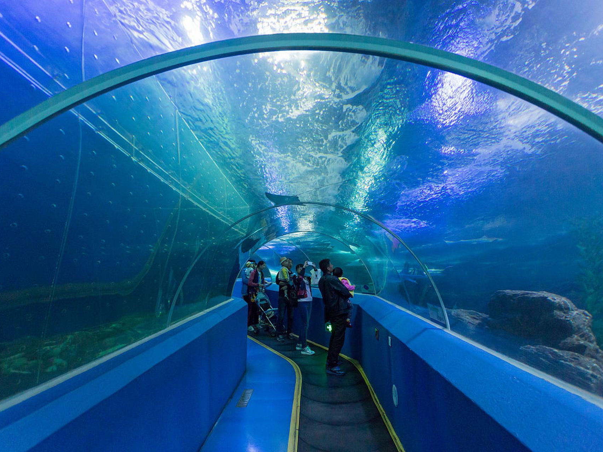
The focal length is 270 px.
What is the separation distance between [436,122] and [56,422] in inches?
142

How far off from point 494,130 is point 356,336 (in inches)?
197

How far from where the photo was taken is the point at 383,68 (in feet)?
7.82

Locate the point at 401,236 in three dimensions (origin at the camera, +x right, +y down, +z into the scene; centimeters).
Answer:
(203, 21, 549)

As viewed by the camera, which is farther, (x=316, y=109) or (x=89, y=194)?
(x=316, y=109)

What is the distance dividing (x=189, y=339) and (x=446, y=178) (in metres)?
3.68

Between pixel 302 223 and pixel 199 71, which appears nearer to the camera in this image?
pixel 199 71

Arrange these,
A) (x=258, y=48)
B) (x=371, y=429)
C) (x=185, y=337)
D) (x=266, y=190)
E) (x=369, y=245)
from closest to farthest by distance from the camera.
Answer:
1. (x=258, y=48)
2. (x=185, y=337)
3. (x=371, y=429)
4. (x=266, y=190)
5. (x=369, y=245)

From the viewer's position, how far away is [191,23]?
2099 millimetres

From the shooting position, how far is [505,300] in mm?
4442

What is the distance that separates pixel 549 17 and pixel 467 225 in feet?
10.9

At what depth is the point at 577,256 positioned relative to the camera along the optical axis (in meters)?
3.09

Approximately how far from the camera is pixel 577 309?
317 centimetres

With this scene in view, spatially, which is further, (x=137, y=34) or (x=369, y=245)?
(x=369, y=245)

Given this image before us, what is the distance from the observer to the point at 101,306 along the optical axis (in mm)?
2286

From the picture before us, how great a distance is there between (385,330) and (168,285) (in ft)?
10.4

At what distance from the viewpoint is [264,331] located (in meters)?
9.29

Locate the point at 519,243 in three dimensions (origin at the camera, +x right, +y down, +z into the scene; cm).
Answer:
(580, 46, 709)

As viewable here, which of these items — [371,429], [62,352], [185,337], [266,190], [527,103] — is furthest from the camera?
[266,190]

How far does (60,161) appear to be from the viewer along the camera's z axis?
1737 mm

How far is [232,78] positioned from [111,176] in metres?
1.36

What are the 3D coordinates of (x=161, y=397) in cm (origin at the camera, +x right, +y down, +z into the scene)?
(-118, 146, 236)

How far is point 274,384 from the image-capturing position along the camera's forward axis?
505 centimetres
